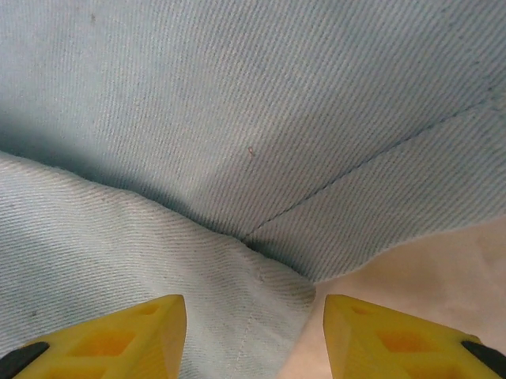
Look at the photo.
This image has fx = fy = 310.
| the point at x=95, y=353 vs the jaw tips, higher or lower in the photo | lower |
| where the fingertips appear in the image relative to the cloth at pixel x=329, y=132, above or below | below |
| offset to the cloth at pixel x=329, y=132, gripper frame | 2.0 centimeters right, 5.1 centimeters up, 1.3 centimeters forward |
